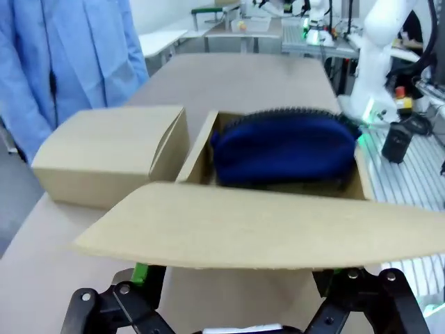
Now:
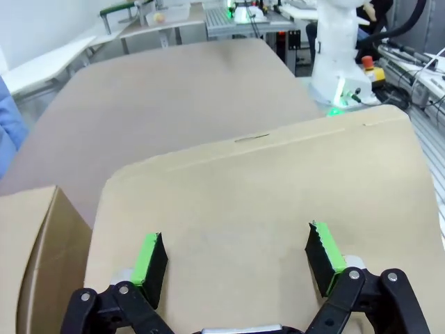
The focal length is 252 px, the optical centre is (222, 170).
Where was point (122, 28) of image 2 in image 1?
[208, 28]
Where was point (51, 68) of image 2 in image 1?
[148, 49]
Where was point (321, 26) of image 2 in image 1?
[361, 56]
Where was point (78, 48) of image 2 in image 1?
[172, 38]
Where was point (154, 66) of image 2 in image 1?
[235, 65]
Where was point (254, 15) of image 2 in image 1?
[323, 39]
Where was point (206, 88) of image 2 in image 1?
[269, 86]
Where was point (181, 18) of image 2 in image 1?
[261, 30]
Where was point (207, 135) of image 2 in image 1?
hidden
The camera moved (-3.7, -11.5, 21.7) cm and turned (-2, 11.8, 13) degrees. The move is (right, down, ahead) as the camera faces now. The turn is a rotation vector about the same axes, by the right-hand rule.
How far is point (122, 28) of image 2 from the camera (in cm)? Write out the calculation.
Same point in image 1: (208, 28)
Lens distortion: too large to triangulate
Depth ≈ 147.3 cm
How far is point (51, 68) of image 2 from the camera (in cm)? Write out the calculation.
Same point in image 1: (148, 49)
Lens distortion: too large to triangulate
Depth ≈ 80.4 cm
